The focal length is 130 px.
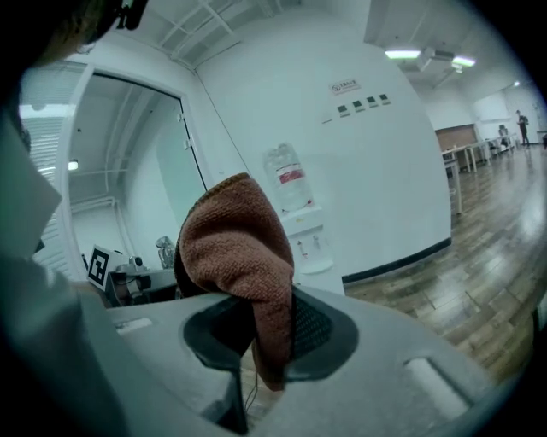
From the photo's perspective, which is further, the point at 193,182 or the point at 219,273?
the point at 193,182

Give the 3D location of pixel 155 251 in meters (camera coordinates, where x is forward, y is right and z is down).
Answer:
(1.880, -2.214, 0.613)

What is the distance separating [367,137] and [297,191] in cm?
68.1

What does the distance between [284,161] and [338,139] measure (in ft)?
1.56

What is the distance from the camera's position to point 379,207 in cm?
82.9

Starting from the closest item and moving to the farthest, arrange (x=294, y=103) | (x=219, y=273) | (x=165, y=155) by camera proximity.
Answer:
(x=219, y=273) < (x=294, y=103) < (x=165, y=155)

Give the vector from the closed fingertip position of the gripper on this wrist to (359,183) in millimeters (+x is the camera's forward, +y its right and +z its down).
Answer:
(729, 636, -317)

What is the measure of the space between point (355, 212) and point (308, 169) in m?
0.49

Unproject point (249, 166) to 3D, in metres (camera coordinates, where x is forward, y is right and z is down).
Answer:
(1.061, -0.209, -0.458)

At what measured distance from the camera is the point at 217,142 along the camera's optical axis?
1.07 m

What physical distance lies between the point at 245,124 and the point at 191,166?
589mm

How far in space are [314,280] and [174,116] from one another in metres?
1.95

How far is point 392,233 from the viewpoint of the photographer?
32.75 inches

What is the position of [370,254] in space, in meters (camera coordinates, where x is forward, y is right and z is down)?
(0.937, 0.826, 0.310)

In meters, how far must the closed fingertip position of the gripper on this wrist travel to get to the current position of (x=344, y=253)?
1.12

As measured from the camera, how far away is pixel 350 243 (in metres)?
0.97

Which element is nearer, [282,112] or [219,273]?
[219,273]

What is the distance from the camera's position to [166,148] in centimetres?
111.3

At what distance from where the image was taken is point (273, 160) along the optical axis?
75.5cm

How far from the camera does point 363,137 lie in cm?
73.3

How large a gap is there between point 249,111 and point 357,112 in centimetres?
87.1

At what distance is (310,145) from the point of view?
873 millimetres

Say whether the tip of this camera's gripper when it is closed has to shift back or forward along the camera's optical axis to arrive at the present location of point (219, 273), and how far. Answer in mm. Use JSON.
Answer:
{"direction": "back", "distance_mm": 30}

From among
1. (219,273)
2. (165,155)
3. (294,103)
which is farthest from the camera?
(165,155)

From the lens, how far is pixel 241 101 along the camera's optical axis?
91.8 cm

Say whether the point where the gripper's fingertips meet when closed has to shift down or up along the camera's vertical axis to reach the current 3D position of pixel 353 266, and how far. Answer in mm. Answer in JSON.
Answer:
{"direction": "down", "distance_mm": 379}
